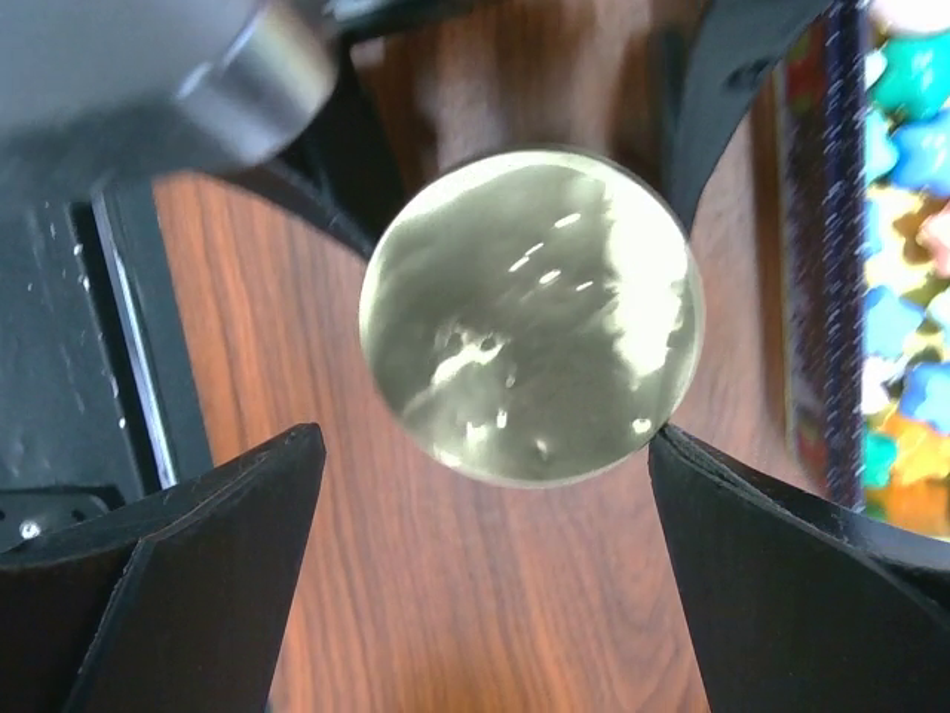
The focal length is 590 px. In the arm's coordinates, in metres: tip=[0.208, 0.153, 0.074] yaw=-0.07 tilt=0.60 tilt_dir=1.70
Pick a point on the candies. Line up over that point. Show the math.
Candies: at (909, 282)
Where the gripper would land: (481, 436)
Error right in the picture ≈ 0.126 m
Error up in the picture ≈ 0.032 m
Picture right, in the arm's axes = (cos(yaw), sin(yaw)) = (cos(-0.07), sin(-0.07)) = (0.998, -0.070)
Picture up, in the arm's axes = (-sin(yaw), cos(yaw)) = (0.070, 0.998)
Move = error right × picture right + error up × picture up = 0.126 × (0.998, -0.070) + 0.032 × (0.070, 0.998) = (0.128, 0.023) m
Target = tip + move = (0.208, 0.153) + (0.128, 0.023) = (0.336, 0.176) m
Length of the move = √(0.128² + 0.023²) = 0.130 m
Lined up already (within 0.02 m)? 0.130 ≥ 0.02, so no
